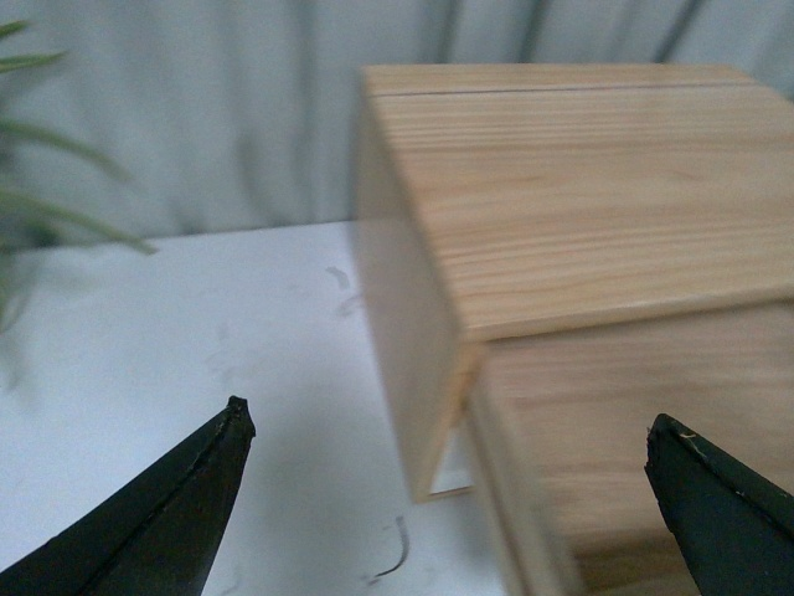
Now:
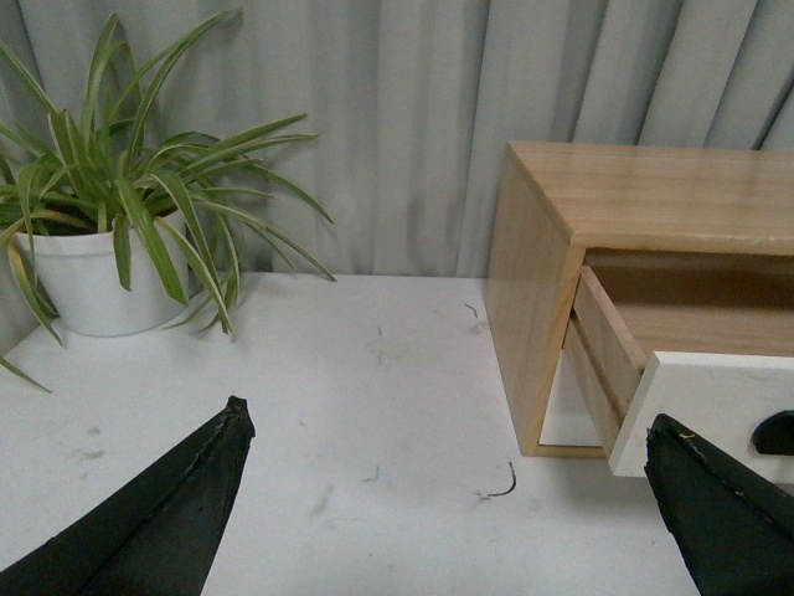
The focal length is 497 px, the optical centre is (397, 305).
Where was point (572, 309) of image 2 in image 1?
[464, 400]
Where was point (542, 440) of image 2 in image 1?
[434, 490]
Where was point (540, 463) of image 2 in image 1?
[434, 510]
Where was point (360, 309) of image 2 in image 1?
[193, 298]
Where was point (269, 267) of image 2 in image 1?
[55, 239]
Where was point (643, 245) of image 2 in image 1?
[563, 327]
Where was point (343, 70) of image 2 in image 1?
out of view
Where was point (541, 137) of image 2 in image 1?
[408, 47]
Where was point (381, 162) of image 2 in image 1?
[181, 91]
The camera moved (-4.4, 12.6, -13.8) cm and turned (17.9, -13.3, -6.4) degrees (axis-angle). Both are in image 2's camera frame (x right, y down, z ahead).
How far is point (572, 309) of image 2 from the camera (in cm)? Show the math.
Same point in image 1: (464, 400)
Lens distortion: small
Without the rotation = (464, 400) rotated by (-17.9, 13.3, 6.4) degrees = (582, 606)
Shift in y = 606 - 309 = 297 px
Pixels from centre = 606 - 305 = 301 px
Depth = (focal length · move down - pixels from centre · move ahead) / shift = (497 · 12.6 - 301 · (-13.8)) / 297 = (6262.2 - (-4153.8)) / 297 = 10416 / 297 = 35.1 cm
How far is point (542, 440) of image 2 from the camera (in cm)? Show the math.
Same point in image 1: (434, 490)
Lens distortion: small
Without the rotation = (434, 490) rotated by (-17.9, 13.3, 6.4) degrees = (538, 724)
Shift in y = 724 - 440 = 284 px
Pixels from centre = 724 - 305 = 419 px
Depth = (focal length · move down - pixels from centre · move ahead) / shift = (497 · 12.6 - 419 · (-13.8)) / 284 = (6262.2 - (-5782.2)) / 284 = 12044.4 / 284 = 42.4 cm
